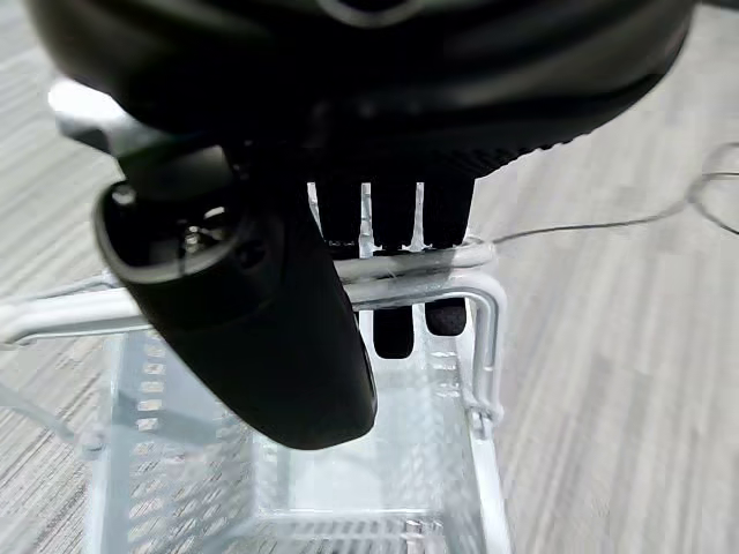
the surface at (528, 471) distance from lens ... 56.6 cm
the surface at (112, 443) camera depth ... 20.9 cm
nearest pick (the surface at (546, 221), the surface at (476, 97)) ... The surface at (476, 97)
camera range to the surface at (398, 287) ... 9.8 cm
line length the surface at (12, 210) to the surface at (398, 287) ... 131.3 cm
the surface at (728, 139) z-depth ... 98.3 cm
